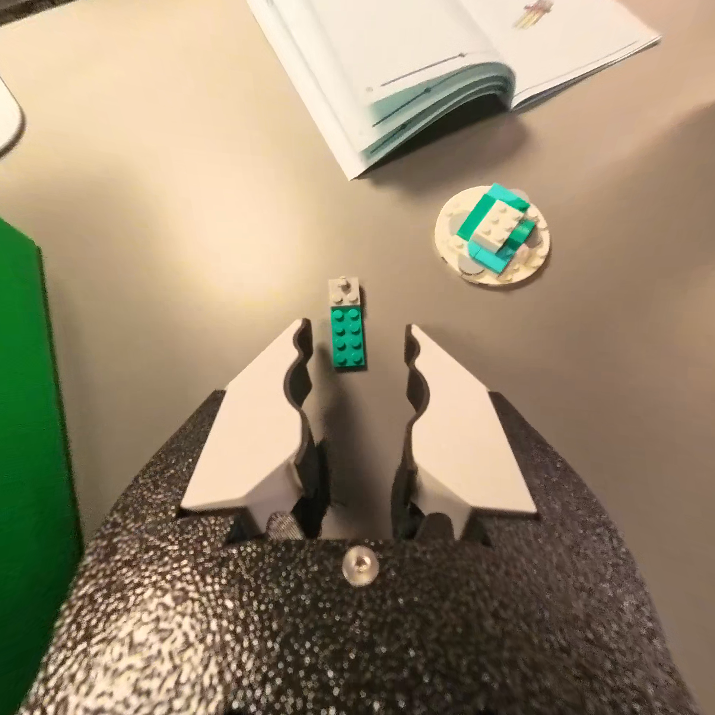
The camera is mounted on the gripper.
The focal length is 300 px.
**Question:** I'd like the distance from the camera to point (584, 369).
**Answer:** Maybe 157 millimeters.

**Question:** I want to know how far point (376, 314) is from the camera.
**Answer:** It's 165 millimeters away.

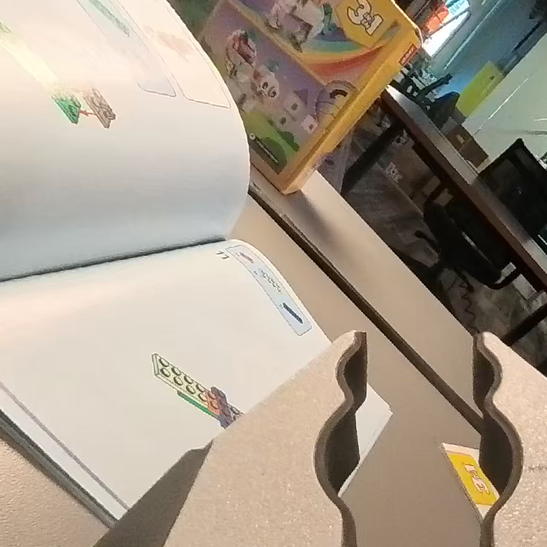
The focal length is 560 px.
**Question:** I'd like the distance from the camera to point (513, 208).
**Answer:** Maybe 3001 millimeters.

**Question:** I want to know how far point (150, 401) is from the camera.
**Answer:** It's 196 millimeters away.

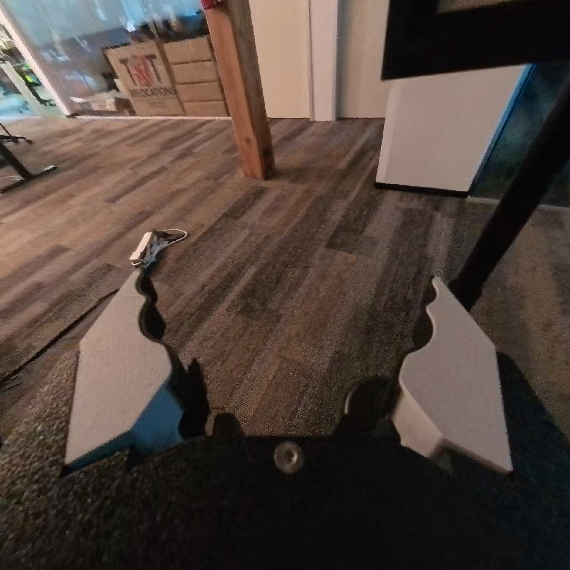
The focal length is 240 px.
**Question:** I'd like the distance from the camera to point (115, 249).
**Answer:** Maybe 1521 millimeters.

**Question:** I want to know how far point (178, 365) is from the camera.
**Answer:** It's 75 millimeters away.

